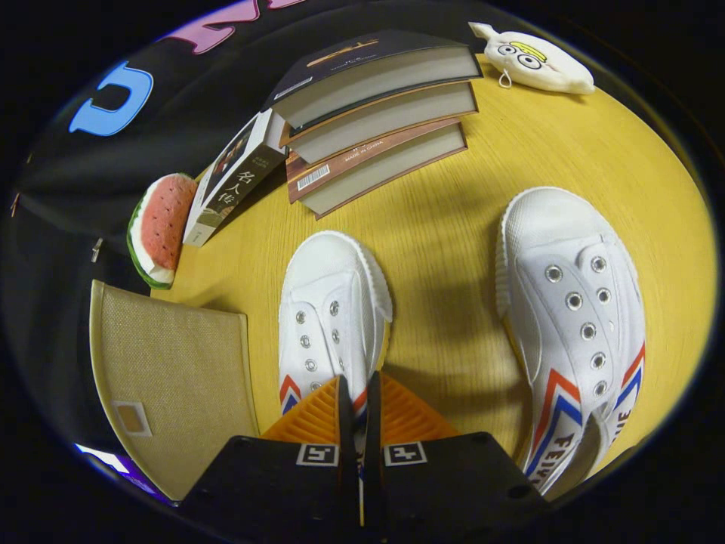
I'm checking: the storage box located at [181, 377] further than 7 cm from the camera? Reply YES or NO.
YES
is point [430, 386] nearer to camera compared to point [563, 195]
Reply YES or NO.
NO
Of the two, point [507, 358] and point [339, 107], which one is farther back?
point [339, 107]
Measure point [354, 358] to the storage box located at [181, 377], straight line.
17.4 cm
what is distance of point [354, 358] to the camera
12.2 cm
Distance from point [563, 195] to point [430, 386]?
16.6 cm
